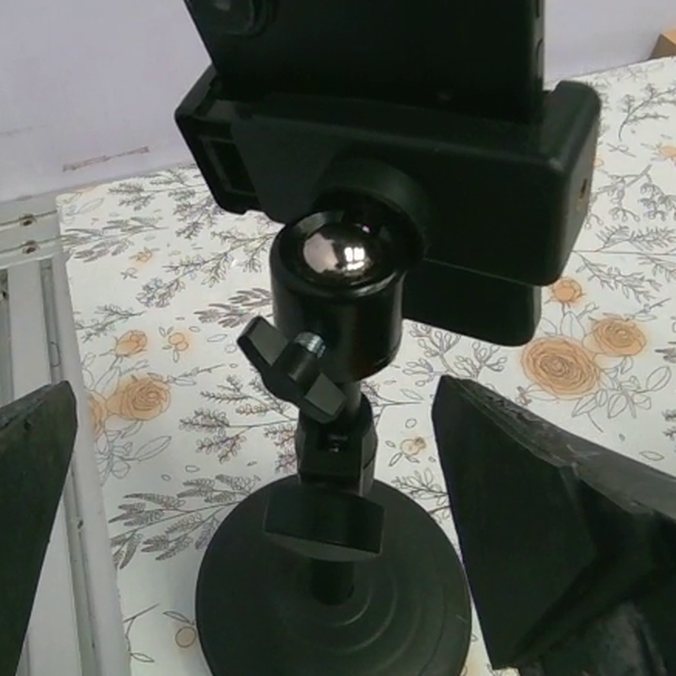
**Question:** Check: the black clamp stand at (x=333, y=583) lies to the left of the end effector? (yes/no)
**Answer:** No.

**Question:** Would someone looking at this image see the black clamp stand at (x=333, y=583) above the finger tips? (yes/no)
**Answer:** No.

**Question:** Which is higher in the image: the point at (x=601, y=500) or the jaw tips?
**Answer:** The jaw tips.

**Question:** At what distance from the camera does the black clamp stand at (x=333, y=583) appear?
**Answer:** 252mm.

